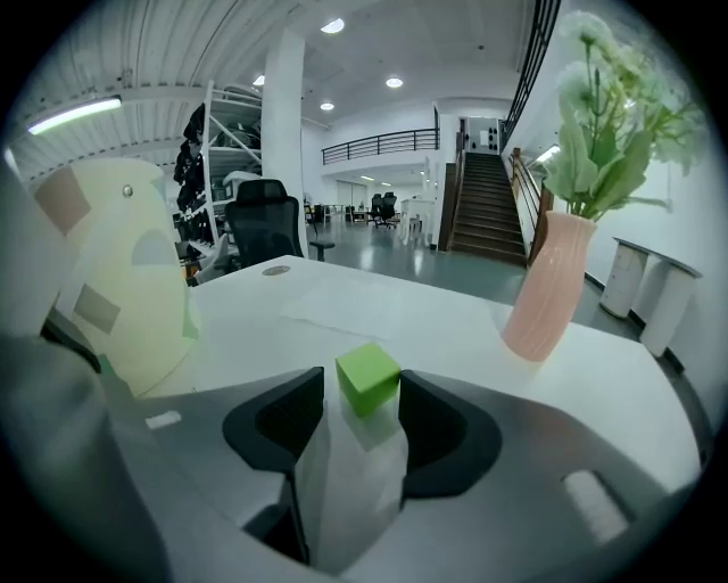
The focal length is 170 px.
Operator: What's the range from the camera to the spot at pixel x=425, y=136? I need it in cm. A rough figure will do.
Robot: 448 cm, roughly.
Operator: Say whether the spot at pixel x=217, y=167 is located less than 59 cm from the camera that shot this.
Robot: no
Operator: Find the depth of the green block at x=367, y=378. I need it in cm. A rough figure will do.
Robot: Estimated at 9 cm.
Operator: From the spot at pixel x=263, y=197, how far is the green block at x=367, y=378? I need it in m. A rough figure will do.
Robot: My estimate is 1.32 m.
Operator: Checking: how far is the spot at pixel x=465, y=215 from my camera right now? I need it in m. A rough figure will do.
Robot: About 2.59 m from the camera.
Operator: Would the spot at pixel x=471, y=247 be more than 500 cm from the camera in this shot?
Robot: no
